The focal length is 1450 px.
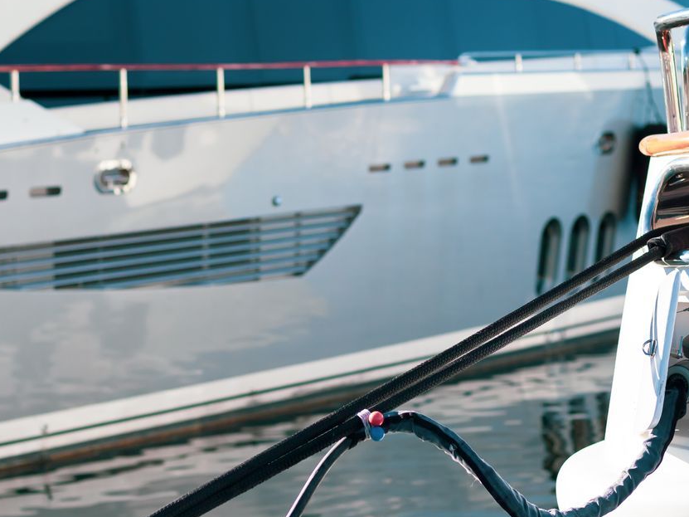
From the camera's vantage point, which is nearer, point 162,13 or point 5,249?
point 5,249

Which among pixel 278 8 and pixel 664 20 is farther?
pixel 278 8

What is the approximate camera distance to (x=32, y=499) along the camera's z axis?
7.04m

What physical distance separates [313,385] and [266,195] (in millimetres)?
1314

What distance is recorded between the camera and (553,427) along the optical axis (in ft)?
26.1

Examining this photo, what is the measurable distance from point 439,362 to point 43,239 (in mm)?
5811

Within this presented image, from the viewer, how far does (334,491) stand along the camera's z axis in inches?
262

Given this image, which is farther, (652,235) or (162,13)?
(162,13)

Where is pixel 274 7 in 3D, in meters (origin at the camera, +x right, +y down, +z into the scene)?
(-0.47, -1.68, 9.83)

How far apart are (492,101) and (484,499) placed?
4286 millimetres

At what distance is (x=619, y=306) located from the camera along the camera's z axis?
1241 centimetres

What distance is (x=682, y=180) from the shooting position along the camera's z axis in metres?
2.71

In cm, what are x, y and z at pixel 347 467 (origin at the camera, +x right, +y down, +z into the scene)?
(2, 103, 715)

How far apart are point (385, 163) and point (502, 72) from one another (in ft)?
4.53

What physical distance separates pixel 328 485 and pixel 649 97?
5.58m

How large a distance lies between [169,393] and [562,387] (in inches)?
103

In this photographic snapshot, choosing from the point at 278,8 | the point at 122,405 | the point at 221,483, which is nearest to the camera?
the point at 221,483

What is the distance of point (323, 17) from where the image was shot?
10072mm

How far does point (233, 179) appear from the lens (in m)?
8.67

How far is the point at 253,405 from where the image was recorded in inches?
356

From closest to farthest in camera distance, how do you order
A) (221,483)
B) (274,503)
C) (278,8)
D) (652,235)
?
1. (221,483)
2. (652,235)
3. (274,503)
4. (278,8)

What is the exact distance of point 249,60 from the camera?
964 centimetres

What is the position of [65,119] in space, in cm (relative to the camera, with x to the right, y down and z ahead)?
(-157, -78, 821)
